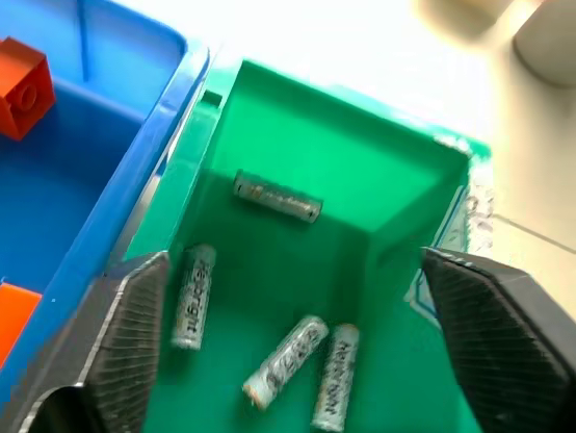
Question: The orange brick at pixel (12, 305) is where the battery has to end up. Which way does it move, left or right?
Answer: Left.

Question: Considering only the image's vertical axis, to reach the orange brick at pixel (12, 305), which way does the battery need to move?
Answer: Up.

